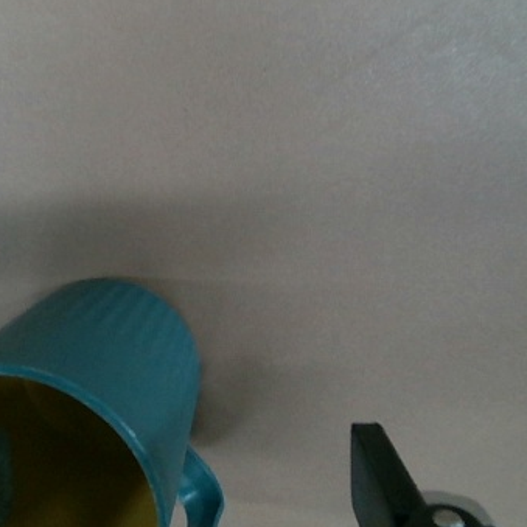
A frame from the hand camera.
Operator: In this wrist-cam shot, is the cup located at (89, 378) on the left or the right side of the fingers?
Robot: left
